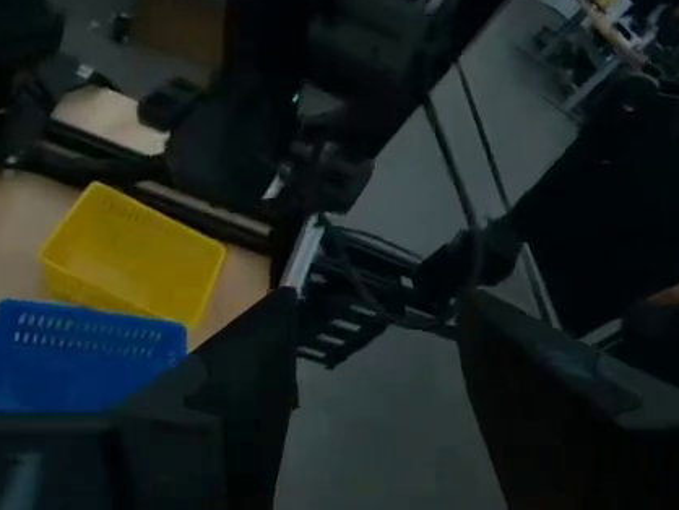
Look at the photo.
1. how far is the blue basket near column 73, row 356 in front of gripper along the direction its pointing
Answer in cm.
about 30.2 cm
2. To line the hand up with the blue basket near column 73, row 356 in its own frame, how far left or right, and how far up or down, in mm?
245 mm to the left, 217 mm down
